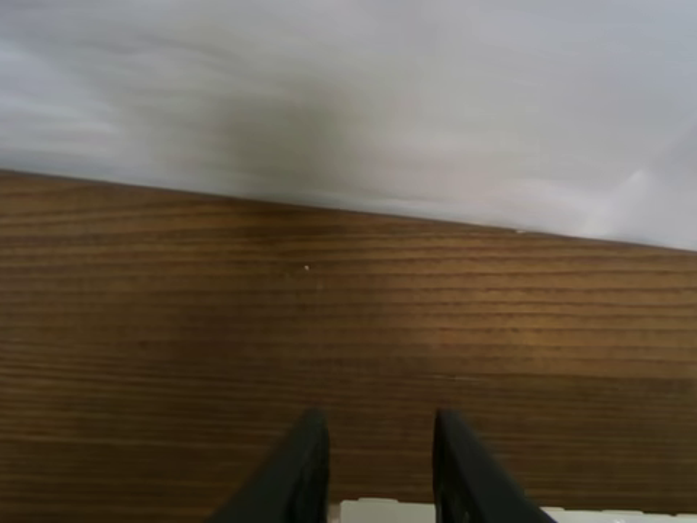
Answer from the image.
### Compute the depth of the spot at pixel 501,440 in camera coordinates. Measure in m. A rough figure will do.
About 0.21m.

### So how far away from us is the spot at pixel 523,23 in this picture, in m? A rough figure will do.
About 0.16m.

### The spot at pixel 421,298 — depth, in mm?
About 238mm.

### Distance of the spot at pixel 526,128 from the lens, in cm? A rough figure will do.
About 20cm.

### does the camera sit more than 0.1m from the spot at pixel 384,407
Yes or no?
Yes.

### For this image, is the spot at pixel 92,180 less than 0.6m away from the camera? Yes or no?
Yes.

